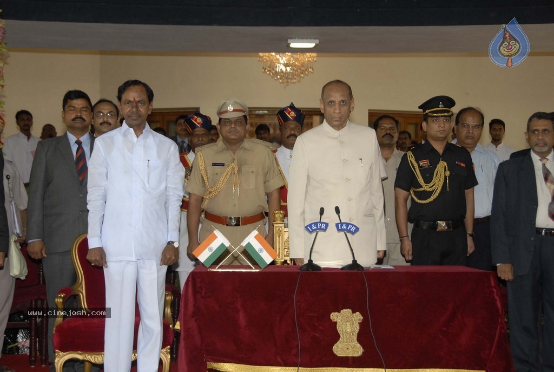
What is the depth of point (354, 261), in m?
3.352
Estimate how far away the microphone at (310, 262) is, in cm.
334.2
